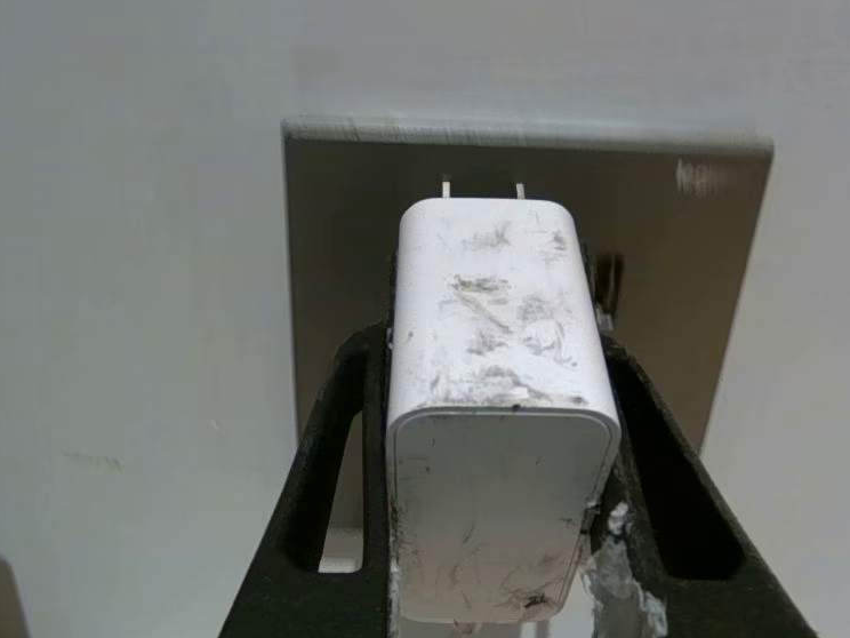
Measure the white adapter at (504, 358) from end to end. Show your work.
Physical size ≈ 6.7 cm
Endpoints: (497, 621), (509, 199)
Size in pixels = √((509 − 497)² + (621 − 199)²) = 422 px
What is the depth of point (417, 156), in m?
0.137
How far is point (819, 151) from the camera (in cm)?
14.1
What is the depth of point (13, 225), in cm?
15.9
